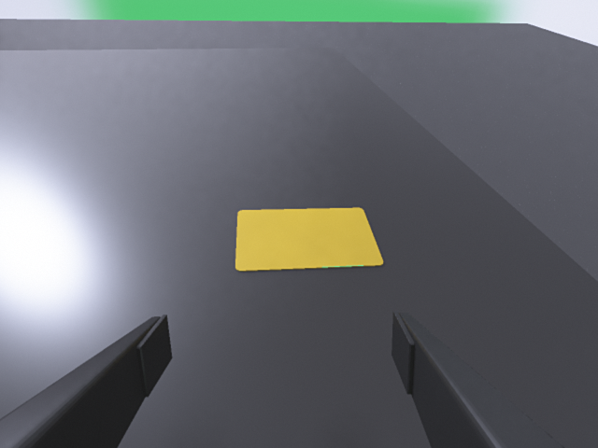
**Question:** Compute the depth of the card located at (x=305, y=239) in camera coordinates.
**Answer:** Approx. 21.9 centimetres

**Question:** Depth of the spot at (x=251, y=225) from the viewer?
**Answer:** Approx. 22.6 centimetres

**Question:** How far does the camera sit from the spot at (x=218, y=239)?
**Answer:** Approx. 21.5 centimetres

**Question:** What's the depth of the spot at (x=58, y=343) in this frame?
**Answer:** Approx. 15.9 centimetres

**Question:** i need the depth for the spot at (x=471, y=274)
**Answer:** Approx. 20.5 centimetres

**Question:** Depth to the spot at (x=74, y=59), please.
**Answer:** Approx. 45.1 centimetres

